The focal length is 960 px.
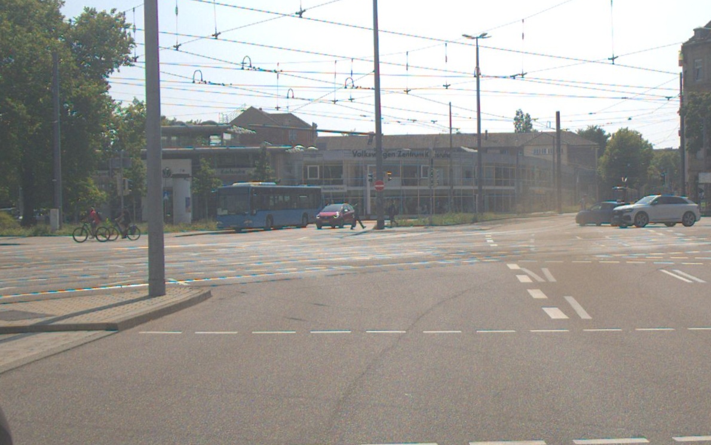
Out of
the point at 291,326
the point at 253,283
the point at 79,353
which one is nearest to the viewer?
the point at 79,353

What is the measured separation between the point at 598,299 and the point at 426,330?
5.01 metres

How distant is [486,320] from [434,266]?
968 cm

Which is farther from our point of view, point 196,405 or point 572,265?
point 572,265

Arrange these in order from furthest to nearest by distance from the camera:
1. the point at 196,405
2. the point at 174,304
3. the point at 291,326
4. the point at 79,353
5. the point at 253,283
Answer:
the point at 253,283, the point at 174,304, the point at 291,326, the point at 79,353, the point at 196,405

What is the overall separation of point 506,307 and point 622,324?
8.54ft

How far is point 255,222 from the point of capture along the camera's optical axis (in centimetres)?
6290

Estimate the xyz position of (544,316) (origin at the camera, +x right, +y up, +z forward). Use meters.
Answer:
(2.71, -1.29, 13.71)

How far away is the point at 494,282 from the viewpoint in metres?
19.4

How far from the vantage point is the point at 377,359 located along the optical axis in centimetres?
977

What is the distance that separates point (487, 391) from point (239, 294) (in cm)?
946

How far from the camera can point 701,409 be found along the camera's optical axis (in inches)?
284

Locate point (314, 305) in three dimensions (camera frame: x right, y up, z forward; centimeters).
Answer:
(-63, -124, 1527)

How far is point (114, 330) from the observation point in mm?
12072

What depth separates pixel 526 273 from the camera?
68.4ft

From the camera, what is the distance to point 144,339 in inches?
452

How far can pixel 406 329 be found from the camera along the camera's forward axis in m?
12.2

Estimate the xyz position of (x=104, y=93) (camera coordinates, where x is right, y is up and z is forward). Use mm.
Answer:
(-18712, 9293, 74468)

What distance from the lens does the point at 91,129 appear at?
256 ft

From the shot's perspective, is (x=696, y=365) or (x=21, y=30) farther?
(x=21, y=30)

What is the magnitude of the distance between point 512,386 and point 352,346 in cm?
279

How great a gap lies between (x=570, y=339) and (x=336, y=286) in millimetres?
7483

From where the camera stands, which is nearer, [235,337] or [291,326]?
[235,337]
